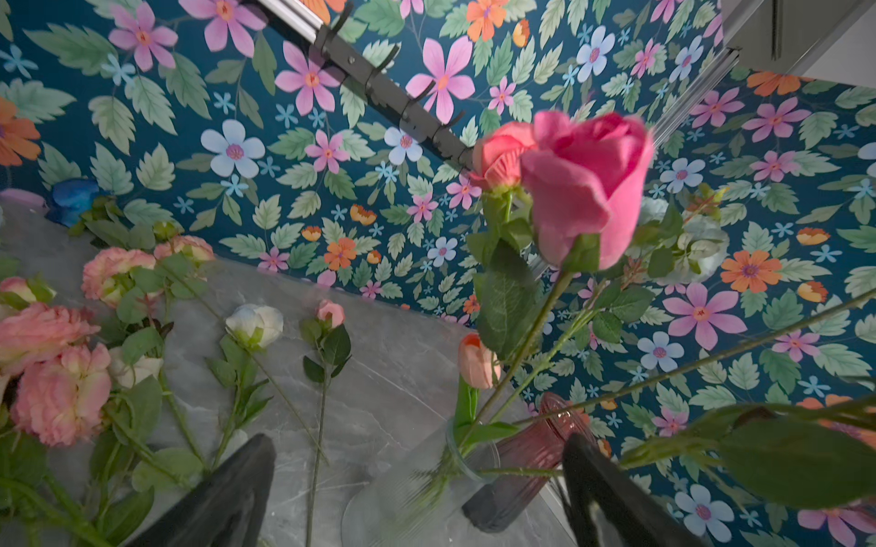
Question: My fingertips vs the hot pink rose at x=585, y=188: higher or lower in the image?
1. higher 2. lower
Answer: 2

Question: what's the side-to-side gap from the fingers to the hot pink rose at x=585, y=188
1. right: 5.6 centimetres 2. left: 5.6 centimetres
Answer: 1

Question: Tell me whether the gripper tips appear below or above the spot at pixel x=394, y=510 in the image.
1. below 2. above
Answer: 2

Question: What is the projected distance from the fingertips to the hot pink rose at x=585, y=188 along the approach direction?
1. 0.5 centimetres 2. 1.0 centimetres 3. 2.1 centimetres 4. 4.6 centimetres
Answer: 4

